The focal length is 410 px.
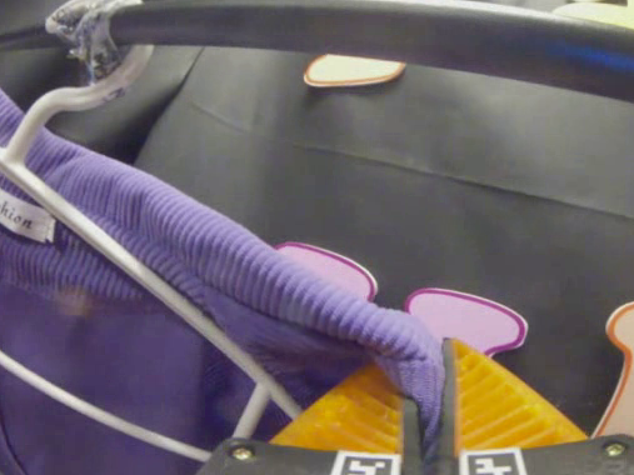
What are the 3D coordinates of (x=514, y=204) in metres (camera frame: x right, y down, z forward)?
(0.194, -0.034, 0.360)

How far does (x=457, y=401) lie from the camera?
9.7cm

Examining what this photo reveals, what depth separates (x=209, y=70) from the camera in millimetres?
627

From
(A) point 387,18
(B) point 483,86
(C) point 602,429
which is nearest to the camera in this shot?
(A) point 387,18

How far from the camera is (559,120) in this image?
359 mm

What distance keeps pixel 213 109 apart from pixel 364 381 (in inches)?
22.96

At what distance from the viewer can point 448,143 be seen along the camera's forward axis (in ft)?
1.360

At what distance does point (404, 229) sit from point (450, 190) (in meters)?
0.068

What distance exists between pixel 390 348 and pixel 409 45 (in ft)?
0.296

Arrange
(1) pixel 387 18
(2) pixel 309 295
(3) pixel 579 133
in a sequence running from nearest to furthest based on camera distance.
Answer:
1. (1) pixel 387 18
2. (2) pixel 309 295
3. (3) pixel 579 133

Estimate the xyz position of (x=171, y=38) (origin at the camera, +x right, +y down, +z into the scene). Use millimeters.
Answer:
(-52, -68, 109)

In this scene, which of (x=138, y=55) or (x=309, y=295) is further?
(x=138, y=55)

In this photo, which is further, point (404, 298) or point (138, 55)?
point (404, 298)

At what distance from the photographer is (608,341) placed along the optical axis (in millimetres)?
284

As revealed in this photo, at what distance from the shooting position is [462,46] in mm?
72

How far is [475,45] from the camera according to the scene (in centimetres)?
7.0

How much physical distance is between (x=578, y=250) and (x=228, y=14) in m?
0.362

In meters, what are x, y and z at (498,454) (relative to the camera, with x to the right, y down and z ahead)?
(0.032, 0.052, 0.065)

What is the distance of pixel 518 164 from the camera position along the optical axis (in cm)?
36.9

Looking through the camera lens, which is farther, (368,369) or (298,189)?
(298,189)

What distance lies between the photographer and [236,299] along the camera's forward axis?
0.126 meters

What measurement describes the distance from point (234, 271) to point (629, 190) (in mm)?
380

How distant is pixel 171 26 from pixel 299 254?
0.371 meters
